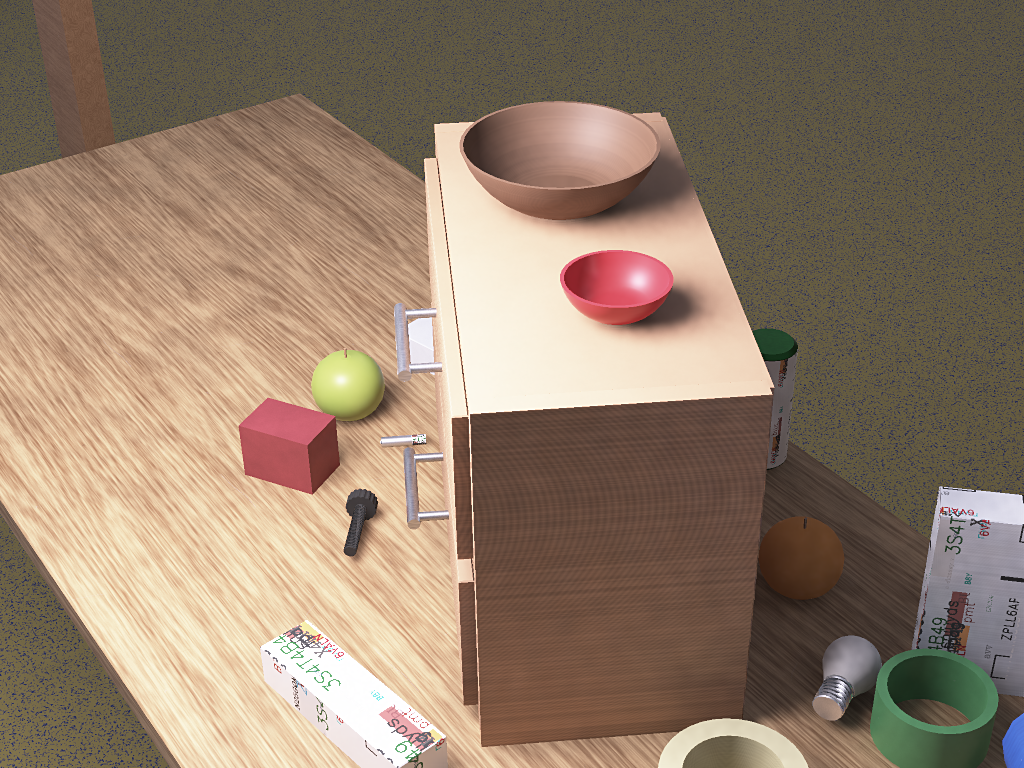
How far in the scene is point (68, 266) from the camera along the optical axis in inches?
74.61

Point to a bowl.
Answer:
(559, 157)

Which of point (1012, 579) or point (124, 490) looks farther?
point (124, 490)

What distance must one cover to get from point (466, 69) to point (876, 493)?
2164 millimetres

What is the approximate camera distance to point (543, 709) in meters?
1.244

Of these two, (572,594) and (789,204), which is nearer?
(572,594)

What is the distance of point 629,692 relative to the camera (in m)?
1.242

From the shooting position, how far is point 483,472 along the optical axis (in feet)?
3.640

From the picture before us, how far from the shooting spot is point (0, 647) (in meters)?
2.697

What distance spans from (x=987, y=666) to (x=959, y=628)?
0.045 m

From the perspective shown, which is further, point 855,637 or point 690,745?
point 855,637

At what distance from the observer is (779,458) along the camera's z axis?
1544mm

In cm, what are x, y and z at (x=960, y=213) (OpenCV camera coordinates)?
(109.1, -41.5, 390.9)

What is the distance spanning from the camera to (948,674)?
50.24 inches

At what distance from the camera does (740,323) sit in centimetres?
117.1

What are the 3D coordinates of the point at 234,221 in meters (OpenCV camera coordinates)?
(-0.342, -0.200, 1.982)

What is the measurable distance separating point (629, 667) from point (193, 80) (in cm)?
371.5

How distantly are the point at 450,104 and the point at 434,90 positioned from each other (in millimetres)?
108

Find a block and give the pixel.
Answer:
[289,445]
